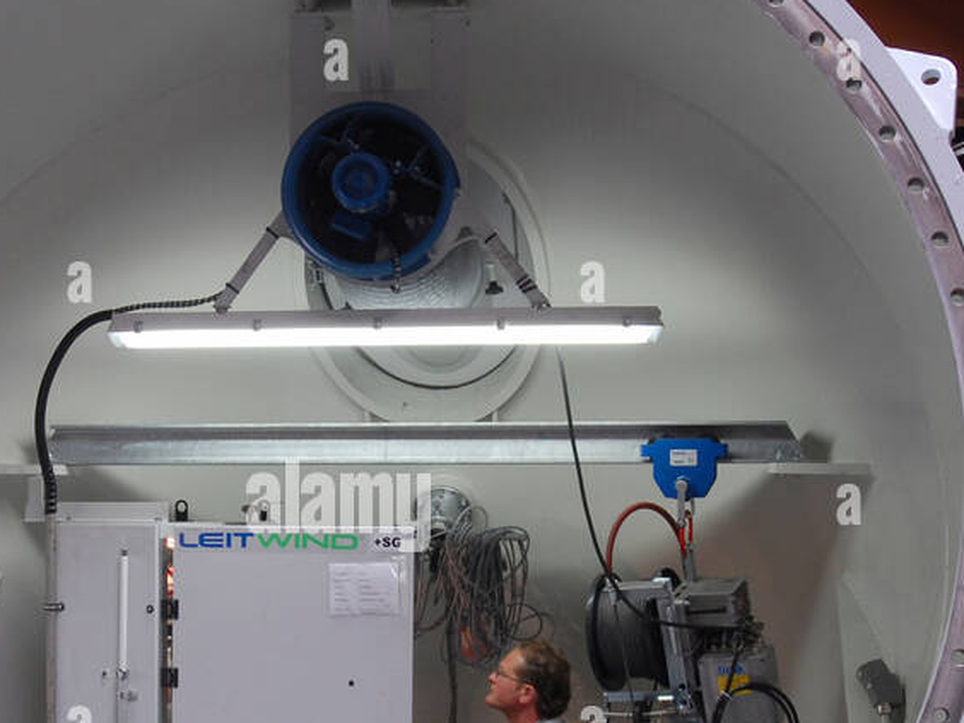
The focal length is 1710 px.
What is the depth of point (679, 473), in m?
4.082
